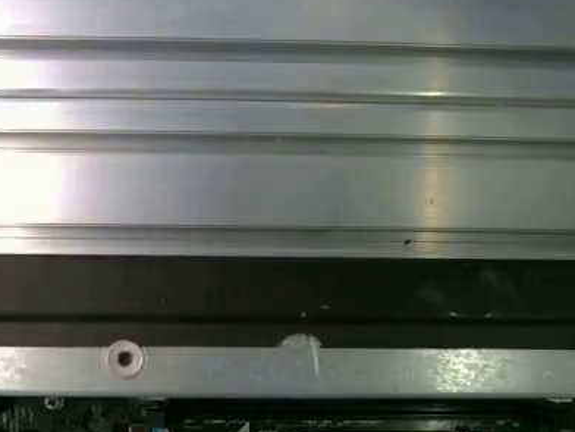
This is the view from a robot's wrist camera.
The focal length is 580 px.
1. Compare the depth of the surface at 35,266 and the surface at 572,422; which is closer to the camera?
The closer one is the surface at 35,266.
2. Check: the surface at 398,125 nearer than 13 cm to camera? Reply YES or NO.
NO
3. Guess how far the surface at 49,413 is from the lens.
It's roughly 21.0 cm from the lens.
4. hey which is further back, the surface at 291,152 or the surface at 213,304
Farther: the surface at 291,152
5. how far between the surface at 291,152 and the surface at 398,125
Roughly 4.9 cm in a straight line.
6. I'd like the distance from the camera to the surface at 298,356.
The camera is 7.6 cm from the surface at 298,356.
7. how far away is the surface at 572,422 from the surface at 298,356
roughly 20.7 cm
